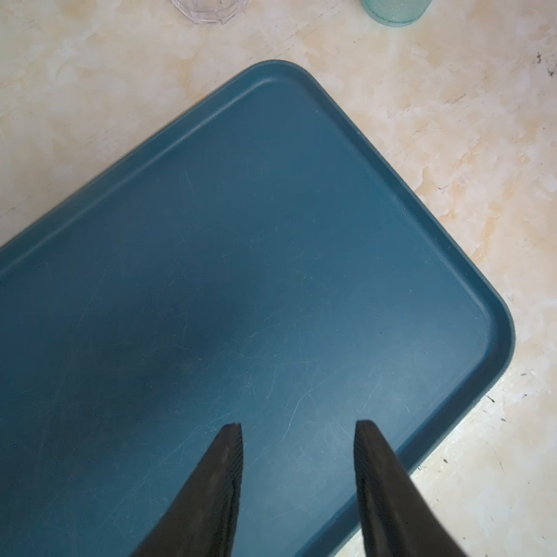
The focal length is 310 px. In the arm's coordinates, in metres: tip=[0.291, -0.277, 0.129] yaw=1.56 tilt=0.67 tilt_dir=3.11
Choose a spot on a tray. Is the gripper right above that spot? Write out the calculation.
Tray: at (245, 281)
Going straight down, the gripper lands at: (289, 384)
Error right in the picture ≈ -0.031 m
Error up in the picture ≈ 0.064 m
Picture right, in the arm's axes = (cos(yaw), sin(yaw)) = (cos(1.56), sin(1.56)) = (0.011, 1.000)
Picture up, in the arm's axes = (-sin(yaw), cos(yaw)) = (-1.000, 0.011)
Move = error right × picture right + error up × picture up = -0.031 × (0.011, 1.000) + 0.064 × (-1.000, 0.011) = (-0.064, -0.030) m
Target = tip + move = (0.291, -0.277) + (-0.064, -0.030) = (0.227, -0.307) m
Length of the move = √((-0.064)² + (-0.030)²) = 0.071 m
Lined up (within 0.02 m)? 0.071 ≥ 0.02, so no
